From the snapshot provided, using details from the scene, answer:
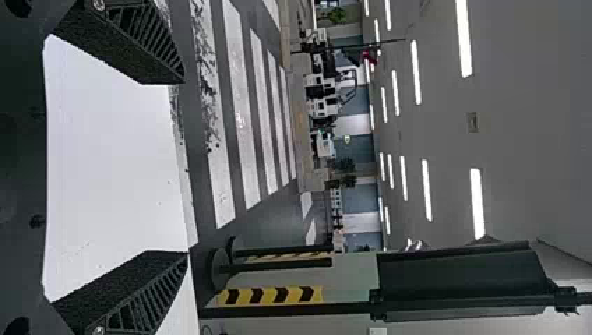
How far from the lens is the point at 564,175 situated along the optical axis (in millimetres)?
2269

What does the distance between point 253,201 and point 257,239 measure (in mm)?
419

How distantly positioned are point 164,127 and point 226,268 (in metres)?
1.944

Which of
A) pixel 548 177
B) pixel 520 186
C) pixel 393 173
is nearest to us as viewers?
pixel 548 177

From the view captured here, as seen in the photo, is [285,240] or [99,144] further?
[285,240]

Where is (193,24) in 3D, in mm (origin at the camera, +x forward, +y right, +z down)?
(2323, -827, -1094)

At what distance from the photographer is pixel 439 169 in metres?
5.255

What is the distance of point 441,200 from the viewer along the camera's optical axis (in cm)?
523.3

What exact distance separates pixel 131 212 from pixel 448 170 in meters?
5.057

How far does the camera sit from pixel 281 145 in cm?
511.3

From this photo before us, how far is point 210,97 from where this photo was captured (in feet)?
8.206

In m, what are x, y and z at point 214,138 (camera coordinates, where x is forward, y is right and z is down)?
(2.503, -0.713, -0.226)

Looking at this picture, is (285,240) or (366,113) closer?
(285,240)

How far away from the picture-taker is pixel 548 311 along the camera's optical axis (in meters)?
1.953

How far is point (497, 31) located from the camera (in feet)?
9.776

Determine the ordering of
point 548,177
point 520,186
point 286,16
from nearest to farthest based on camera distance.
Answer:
1. point 548,177
2. point 520,186
3. point 286,16

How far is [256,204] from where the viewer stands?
3436mm

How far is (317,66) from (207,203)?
7185 mm

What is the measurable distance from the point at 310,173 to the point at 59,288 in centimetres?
656.3

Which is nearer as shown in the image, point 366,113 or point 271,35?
point 271,35

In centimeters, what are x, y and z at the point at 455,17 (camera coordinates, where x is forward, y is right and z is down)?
(391.7, 201.9, -194.0)

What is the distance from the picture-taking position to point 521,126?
2748 millimetres

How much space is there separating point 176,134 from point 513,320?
251.7 cm
